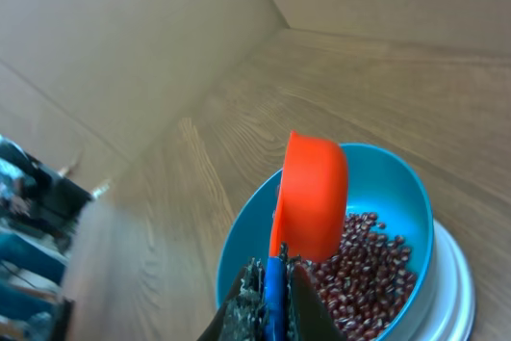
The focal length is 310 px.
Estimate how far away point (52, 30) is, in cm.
71.6
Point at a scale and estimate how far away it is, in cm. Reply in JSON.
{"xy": [446, 325], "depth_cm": 19.6}
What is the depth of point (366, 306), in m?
0.218
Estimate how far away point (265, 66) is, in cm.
79.5
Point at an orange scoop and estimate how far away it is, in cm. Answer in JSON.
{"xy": [309, 216], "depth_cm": 13.1}
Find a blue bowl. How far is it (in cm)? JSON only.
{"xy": [386, 188], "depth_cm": 24.9}
